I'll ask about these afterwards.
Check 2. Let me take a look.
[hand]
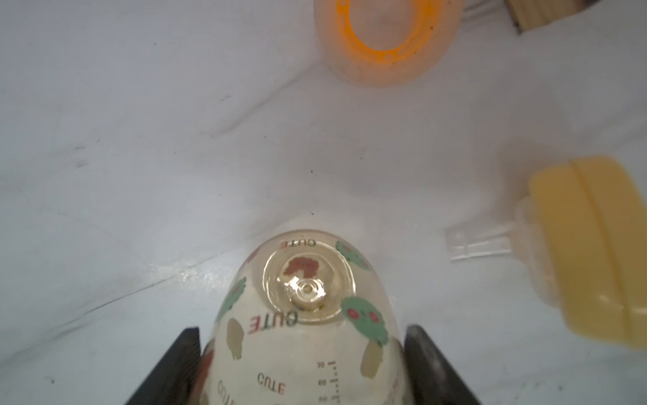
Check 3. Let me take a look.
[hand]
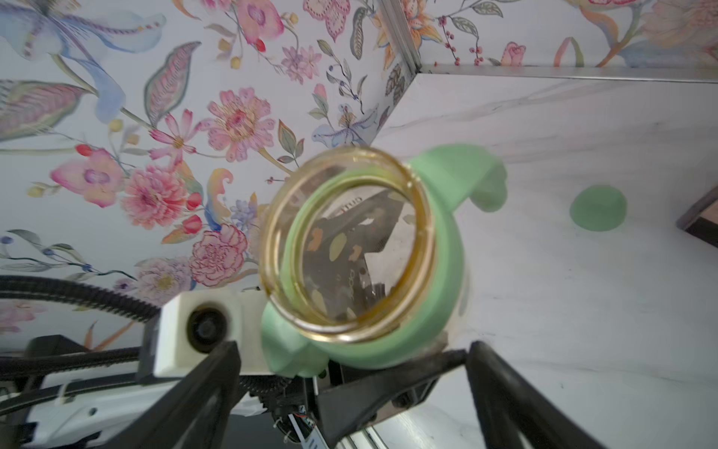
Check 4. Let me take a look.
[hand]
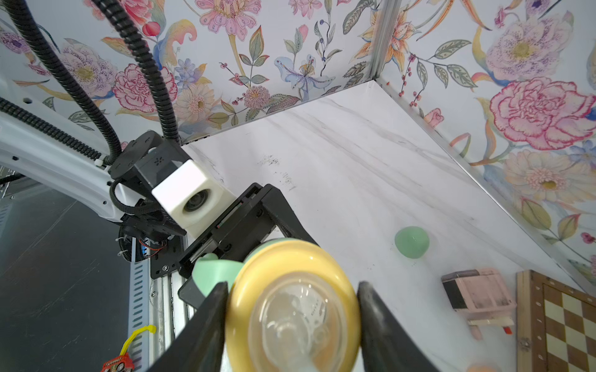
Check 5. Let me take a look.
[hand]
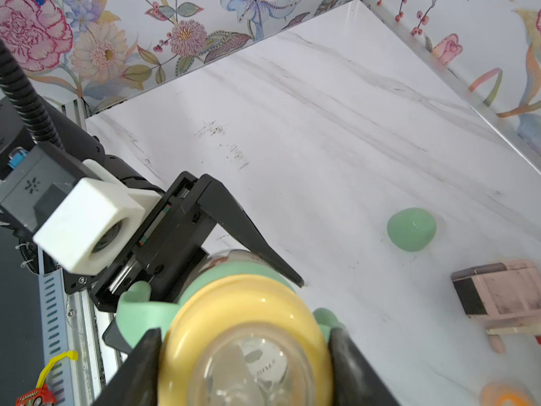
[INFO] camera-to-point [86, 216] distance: 92 mm.
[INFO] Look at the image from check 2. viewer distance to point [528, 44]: 122 mm.
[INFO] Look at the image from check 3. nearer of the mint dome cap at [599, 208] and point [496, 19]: The mint dome cap at [599, 208].
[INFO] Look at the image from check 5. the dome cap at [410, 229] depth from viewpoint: 410 mm.
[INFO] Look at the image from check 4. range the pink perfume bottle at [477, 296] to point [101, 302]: 721 mm.
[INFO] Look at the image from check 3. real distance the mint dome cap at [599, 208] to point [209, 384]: 493 mm.
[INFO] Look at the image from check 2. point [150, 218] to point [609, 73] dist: 211 mm.
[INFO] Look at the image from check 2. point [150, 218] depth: 141 mm.
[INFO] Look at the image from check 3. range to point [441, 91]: 660 mm.
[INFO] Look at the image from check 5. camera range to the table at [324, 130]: 528 mm.
